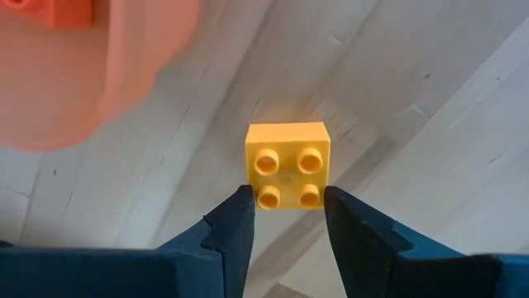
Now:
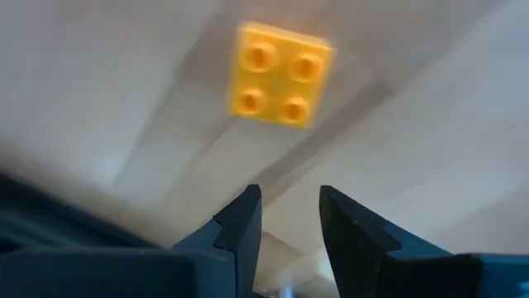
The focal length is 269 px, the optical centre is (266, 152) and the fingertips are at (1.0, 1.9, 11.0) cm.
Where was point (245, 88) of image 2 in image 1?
[264, 188]
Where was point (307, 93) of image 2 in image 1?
[317, 180]
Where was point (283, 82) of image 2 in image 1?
[294, 176]
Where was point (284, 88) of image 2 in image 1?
[297, 181]
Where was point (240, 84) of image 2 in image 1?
[257, 185]
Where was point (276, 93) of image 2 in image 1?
[290, 187]
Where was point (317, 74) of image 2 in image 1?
[324, 164]
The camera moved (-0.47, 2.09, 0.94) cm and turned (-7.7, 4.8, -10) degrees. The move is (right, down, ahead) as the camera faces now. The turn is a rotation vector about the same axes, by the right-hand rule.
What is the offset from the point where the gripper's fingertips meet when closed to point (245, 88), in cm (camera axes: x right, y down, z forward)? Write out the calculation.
In image 1: (264, 188)
Lens distortion: small
Without the rotation = (264, 188) rotated by (7.7, -4.8, 10) degrees = (239, 149)
Disparity in y = 149 - 88 = 61 px
Pixels from centre = 149 - 152 = -3 px
Depth = (focal length × move down - pixels from centre × move ahead) / disparity = (269 × 2.09 - (-3) × 0.94) / 61 = (562.21 - (-2.82)) / 61 = 565.03 / 61 = 9.3 cm
Right of the camera = (x - centre x) × depth / focal length = (245 - 266) × 9.3 / 269 = -0.7 cm
Down from the camera = (y - centre y) × depth / focal length = (88 - 152) × 9.3 / 269 = -2.2 cm
Offset = (right, down, depth) - fingertips = (-0.7, -2.2, 9.3) - (1.0, 1.9, 11.0) = (-1.7, -4.1, -1.7) cm
Between the fingers? no
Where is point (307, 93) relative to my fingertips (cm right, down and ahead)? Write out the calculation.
In image 1: (317, 180)
Lens distortion: small
Without the rotation = (317, 180) rotated by (7.7, -4.8, 10) degrees = (291, 150)
Disparity in y = 150 - 93 = 57 px
Pixels from centre = 150 - 152 = -2 px
Depth = (focal length × move down - pixels from centre × move ahead) / disparity = (269 × 2.09 - (-2) × 0.94) / 57 = (562.21 - (-1.88)) / 57 = 564.09 / 57 = 9.9 cm
Right of the camera = (x - centre x) × depth / focal length = (307 - 266) × 9.9 / 269 = 1.5 cm
Down from the camera = (y - centre y) × depth / focal length = (93 - 152) × 9.9 / 269 = -2.2 cm
Offset = (right, down, depth) - fingertips = (1.5, -2.2, 9.9) - (1.0, 1.9, 11.0) = (0.5, -4.1, -1.1) cm
Between the fingers? no
